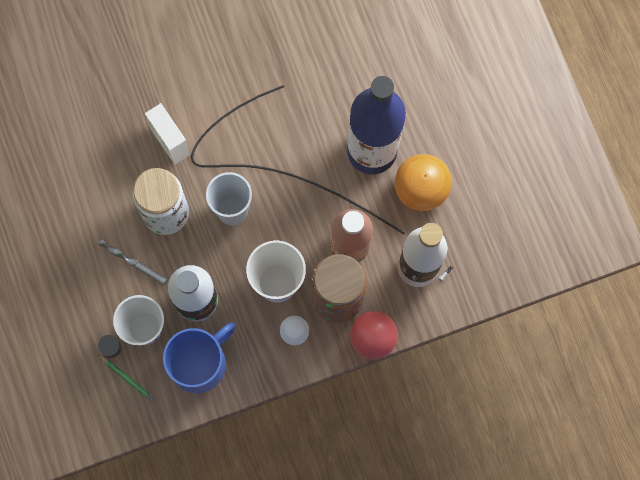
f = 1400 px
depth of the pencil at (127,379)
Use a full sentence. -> From where the picture was taken, the pencil at (127,379) is about 2.02 metres away.
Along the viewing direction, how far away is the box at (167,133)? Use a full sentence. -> Measured from the camera, the box at (167,133) is 2.02 metres away.
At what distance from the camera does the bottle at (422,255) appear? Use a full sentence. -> The bottle at (422,255) lies at roughly 1.89 metres from the camera.
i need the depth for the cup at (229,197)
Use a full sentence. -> Along the camera's viewing axis, the cup at (229,197) is 2.08 metres out.
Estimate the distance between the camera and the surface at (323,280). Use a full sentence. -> The surface at (323,280) has a depth from the camera of 1.90 metres.
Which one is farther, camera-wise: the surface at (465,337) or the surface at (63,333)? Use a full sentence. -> Comparing how far the surface at (465,337) and the surface at (63,333) are from the camera, the farther is the surface at (465,337).
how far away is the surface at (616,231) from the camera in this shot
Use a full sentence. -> Relative to the camera, the surface at (616,231) sits at a depth of 2.08 metres.
